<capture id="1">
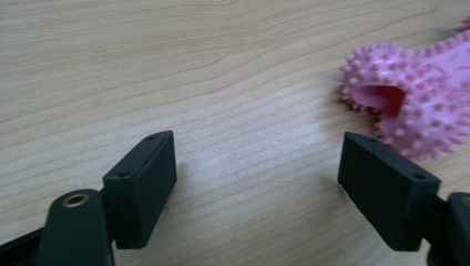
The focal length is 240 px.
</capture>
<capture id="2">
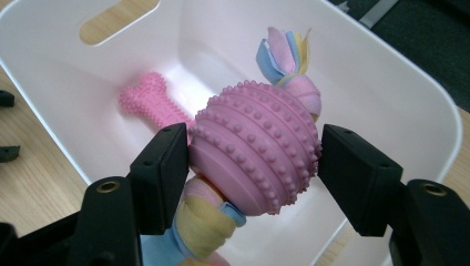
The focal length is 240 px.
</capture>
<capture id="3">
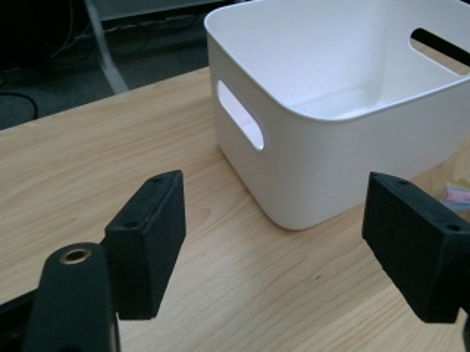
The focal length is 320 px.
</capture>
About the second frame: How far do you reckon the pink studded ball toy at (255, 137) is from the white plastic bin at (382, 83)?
0.137 m

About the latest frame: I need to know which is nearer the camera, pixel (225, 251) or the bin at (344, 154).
the bin at (344, 154)

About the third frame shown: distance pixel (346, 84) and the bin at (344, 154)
0.254 m

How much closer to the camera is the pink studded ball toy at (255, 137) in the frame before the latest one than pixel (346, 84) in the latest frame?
0.351 m

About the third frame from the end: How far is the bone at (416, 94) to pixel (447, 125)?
0.016 m

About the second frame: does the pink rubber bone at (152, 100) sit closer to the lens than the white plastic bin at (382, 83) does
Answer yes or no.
no

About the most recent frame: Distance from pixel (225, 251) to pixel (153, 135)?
0.180 m

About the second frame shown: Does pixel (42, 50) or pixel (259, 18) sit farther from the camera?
pixel (259, 18)

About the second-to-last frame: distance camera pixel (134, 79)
0.276 m

